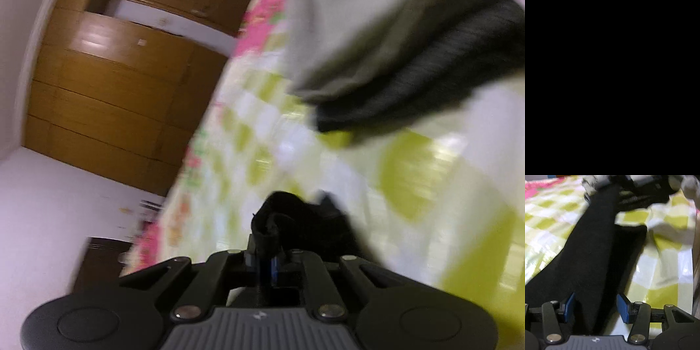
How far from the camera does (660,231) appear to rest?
0.844 ft

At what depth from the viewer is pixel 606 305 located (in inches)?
6.82

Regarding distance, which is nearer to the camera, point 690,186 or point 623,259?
point 690,186

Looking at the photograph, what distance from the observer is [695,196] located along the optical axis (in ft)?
0.38

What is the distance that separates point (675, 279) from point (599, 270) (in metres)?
0.10

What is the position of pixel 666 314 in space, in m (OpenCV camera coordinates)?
(0.035, 0.033, 0.082)

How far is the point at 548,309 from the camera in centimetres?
8.4

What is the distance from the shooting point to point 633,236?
0.848ft

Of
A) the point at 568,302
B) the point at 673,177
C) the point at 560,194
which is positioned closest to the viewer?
the point at 568,302

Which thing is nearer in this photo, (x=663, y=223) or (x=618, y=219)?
(x=663, y=223)

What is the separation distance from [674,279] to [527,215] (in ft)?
1.51

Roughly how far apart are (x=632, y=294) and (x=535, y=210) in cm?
42.2

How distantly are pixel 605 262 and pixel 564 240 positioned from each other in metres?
0.16

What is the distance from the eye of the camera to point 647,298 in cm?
18.9

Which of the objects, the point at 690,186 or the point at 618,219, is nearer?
the point at 690,186

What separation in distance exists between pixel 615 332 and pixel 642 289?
0.237 ft

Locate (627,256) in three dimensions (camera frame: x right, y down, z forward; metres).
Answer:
(0.024, -0.009, 0.234)

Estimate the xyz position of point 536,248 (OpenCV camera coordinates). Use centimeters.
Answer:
(-16.7, -3.0, 28.7)

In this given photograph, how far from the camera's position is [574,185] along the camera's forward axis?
59.4 centimetres

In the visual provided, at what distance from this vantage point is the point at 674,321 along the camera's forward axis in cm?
7.3

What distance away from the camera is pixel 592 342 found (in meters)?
0.06

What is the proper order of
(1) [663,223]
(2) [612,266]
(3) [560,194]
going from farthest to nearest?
(3) [560,194] → (1) [663,223] → (2) [612,266]

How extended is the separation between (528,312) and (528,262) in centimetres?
22.2
